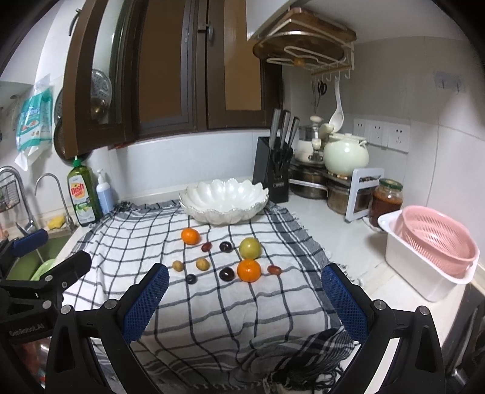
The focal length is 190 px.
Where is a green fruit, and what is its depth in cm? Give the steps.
Position in the image: (250, 248)
Endpoints: (239, 248), (261, 248)
Apparent size = 261 - 239 = 22 px
Physical size: about 4.7 cm
Distance from the camera = focal length * physical size / apparent size = 190 * 4.7 / 22 = 40.6 cm
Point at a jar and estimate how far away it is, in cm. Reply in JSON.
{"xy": [388, 195], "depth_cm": 42.6}
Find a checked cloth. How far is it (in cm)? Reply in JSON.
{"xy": [212, 333], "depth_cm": 23.3}
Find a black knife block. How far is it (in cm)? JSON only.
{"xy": [273, 178], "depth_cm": 63.5}
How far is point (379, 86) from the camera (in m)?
0.424
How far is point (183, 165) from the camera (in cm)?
69.0
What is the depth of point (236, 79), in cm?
68.1
